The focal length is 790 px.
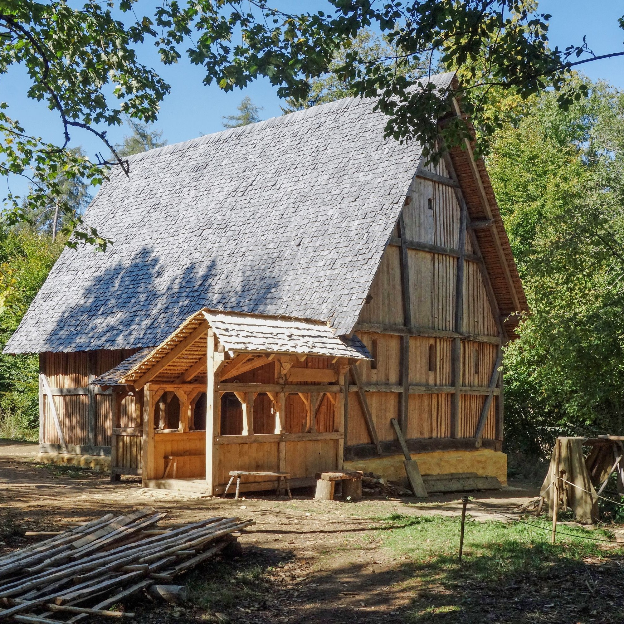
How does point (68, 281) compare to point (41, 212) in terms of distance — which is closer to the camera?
point (68, 281)

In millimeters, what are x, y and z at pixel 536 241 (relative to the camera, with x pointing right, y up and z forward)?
(6762, 2132, 23797)

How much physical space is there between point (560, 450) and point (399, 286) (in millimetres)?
6501

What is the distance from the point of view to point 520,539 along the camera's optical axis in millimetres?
10062

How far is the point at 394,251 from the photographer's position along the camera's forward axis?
56.5 feet

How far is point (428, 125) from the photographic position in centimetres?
959

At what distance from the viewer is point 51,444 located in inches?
819

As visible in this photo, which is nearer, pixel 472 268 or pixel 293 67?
pixel 293 67

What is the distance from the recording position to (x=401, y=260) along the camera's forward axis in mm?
17406

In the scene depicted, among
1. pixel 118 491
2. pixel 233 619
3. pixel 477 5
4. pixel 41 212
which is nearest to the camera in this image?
pixel 233 619

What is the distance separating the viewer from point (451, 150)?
18.5 metres

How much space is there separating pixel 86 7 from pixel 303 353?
21.4 feet

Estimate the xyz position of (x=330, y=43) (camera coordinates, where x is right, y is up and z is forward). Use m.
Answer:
(0.24, 3.53, 10.40)

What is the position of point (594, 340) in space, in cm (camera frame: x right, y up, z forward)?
(555, -55, 1548)

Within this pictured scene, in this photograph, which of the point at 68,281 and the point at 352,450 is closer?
the point at 352,450

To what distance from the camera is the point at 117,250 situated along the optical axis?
21812mm

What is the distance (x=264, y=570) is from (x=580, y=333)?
8.99 meters

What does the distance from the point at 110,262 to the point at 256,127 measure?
18.2 feet

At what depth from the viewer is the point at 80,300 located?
20875 mm

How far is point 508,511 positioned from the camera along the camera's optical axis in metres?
13.7

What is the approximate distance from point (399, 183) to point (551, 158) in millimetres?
17292

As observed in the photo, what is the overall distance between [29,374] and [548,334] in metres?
18.8

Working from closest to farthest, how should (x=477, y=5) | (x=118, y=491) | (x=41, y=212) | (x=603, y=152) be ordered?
(x=477, y=5)
(x=118, y=491)
(x=603, y=152)
(x=41, y=212)
